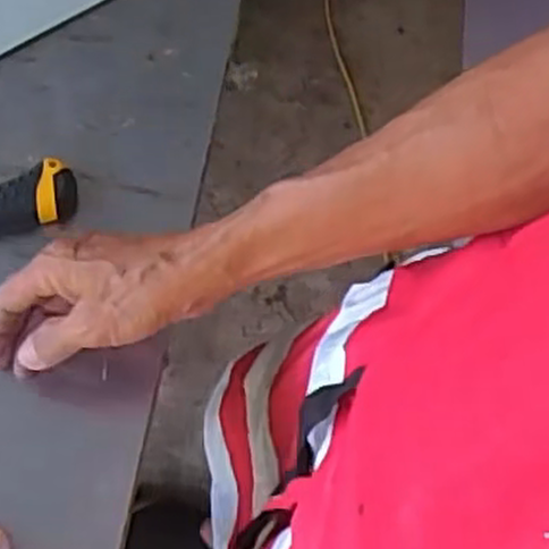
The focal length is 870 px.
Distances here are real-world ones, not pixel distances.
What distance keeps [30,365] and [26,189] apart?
12.6cm

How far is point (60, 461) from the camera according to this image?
1.738 ft

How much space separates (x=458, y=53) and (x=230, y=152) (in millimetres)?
535

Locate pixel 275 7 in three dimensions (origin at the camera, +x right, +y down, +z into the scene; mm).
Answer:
(1, -502, 1610)

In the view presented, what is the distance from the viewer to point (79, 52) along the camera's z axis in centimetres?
64.7

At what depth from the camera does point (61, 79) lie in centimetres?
63.2

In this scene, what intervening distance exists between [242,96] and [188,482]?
2.252 ft

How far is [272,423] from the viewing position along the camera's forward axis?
2.125ft

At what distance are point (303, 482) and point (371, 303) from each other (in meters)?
0.12

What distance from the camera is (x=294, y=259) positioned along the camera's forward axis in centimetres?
46.3

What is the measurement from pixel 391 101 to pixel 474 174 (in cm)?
128.0

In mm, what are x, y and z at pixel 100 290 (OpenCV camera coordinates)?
(-95, 9, 471)

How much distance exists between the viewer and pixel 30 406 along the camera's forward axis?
0.54 m

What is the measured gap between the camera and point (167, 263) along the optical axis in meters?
0.46

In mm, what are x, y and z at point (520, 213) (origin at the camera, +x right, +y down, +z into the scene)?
(117, -30, 429)

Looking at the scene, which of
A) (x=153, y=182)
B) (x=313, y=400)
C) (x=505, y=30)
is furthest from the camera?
(x=505, y=30)

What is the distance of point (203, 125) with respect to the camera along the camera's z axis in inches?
25.23

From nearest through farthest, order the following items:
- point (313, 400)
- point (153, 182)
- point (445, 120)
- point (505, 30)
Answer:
point (445, 120) → point (313, 400) → point (153, 182) → point (505, 30)

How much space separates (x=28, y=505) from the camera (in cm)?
51.7

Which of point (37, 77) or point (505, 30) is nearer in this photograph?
point (37, 77)

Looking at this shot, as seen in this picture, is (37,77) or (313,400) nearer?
(313,400)
